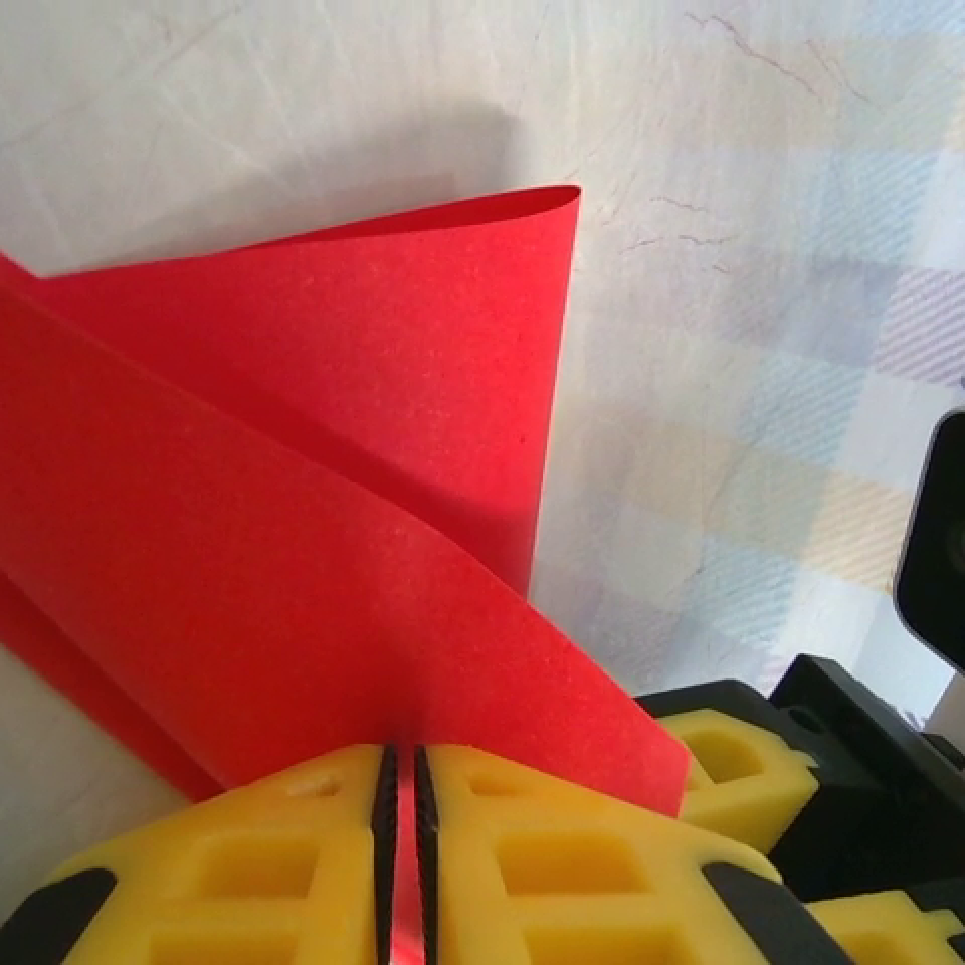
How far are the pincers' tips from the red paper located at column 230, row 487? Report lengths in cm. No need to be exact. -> 5 cm
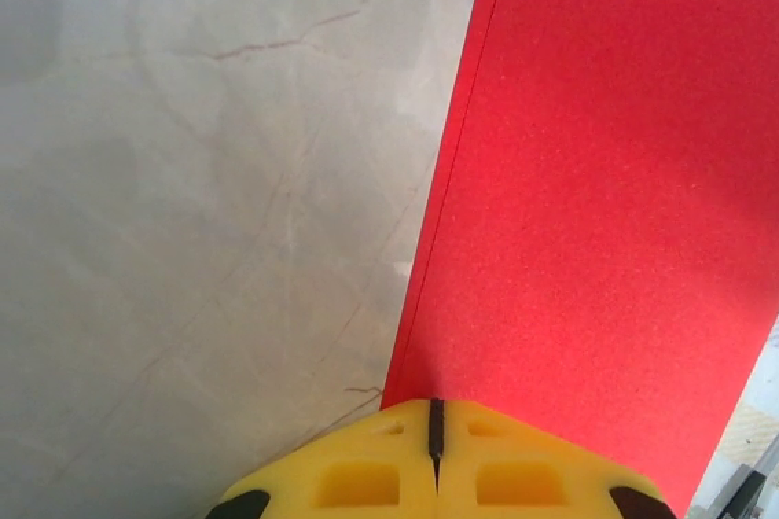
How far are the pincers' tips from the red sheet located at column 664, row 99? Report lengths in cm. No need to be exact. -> 7 cm
